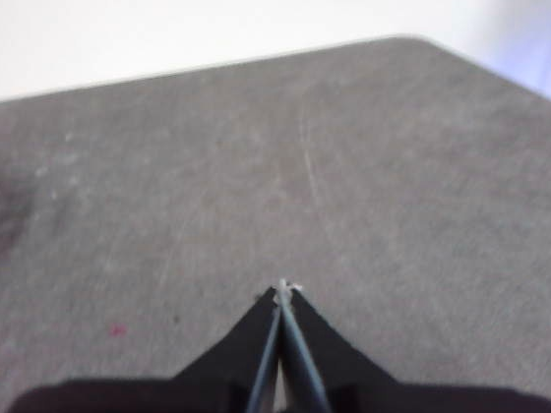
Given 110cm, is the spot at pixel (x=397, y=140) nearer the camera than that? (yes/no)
yes

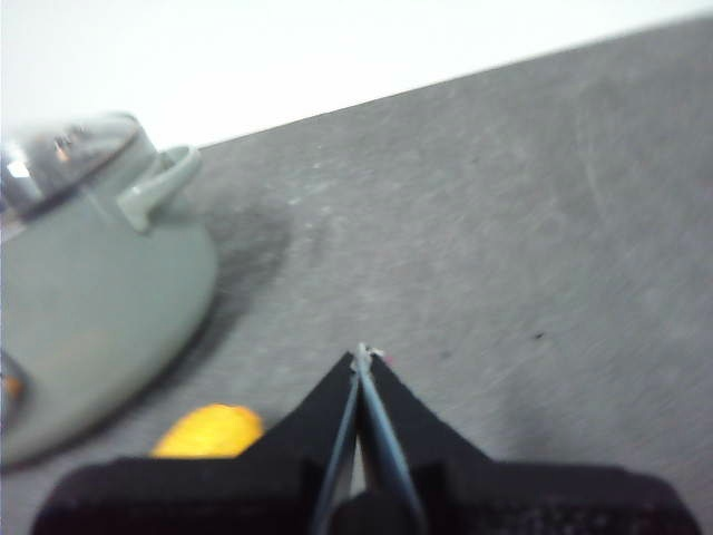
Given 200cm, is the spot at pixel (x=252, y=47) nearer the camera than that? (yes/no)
yes

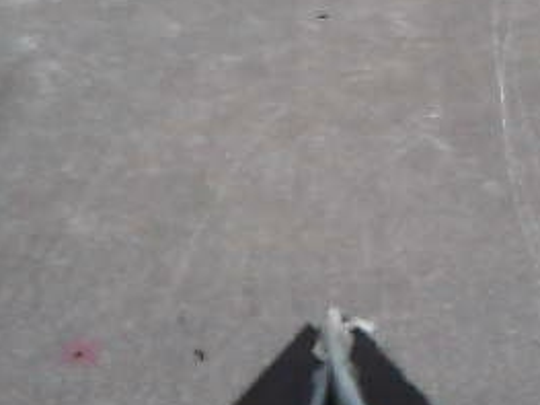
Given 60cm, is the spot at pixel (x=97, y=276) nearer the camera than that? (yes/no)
yes

